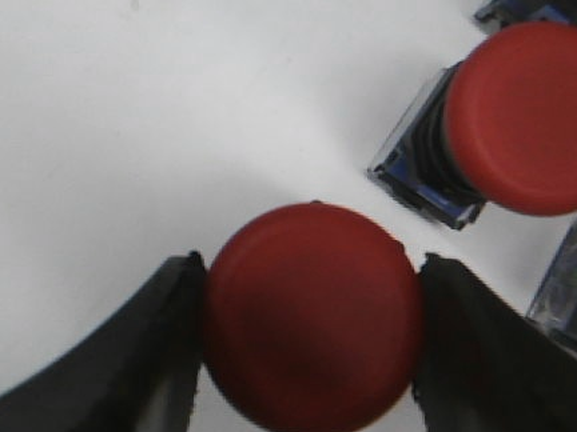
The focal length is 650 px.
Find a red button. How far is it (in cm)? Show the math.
Location: (314, 318)
Edge pixels: (205, 320), (421, 320)
Apparent size = 421 − 205 = 216 px
Real size ≈ 3.9 cm
Depth = focal length × real size ÷ apparent size = 650 × 3.9 ÷ 216 = 11.7 cm
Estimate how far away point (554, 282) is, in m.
0.19
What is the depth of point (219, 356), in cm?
11.6
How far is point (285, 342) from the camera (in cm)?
11.5
